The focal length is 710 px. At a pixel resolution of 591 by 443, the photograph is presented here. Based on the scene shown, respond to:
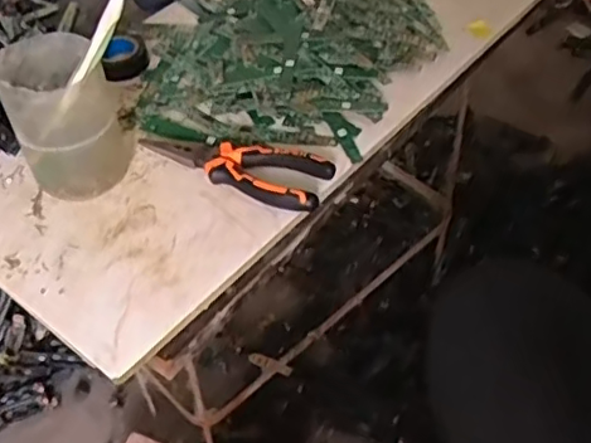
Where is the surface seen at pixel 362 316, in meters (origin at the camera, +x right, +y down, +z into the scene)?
(0.091, 0.130, 0.976)

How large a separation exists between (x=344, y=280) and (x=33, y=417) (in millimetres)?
451

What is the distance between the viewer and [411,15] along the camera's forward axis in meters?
0.674

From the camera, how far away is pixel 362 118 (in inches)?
23.14

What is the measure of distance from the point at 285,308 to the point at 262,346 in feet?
0.232

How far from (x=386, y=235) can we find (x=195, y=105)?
49.9cm

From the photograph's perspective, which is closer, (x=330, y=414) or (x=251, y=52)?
(x=251, y=52)

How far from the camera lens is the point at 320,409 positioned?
34.81 inches

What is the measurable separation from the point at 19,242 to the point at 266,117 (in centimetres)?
21.7

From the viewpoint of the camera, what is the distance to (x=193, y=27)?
684 millimetres

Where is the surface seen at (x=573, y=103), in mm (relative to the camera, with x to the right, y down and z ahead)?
(430, -182, 1112)

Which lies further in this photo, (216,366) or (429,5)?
(216,366)

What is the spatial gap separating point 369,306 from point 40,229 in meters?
0.546

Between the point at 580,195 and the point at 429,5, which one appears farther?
the point at 580,195

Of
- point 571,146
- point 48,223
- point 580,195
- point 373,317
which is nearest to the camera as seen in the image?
point 48,223

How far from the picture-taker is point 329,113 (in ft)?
1.928

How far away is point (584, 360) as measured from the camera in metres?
0.458

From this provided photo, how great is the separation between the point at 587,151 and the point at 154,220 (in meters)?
0.819

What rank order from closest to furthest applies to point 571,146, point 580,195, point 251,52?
1. point 251,52
2. point 580,195
3. point 571,146

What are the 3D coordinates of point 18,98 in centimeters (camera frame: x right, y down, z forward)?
(-18.4, -8.1, 46.8)

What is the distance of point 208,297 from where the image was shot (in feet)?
1.585

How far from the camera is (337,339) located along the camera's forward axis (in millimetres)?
946

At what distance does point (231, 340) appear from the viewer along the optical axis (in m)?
0.956
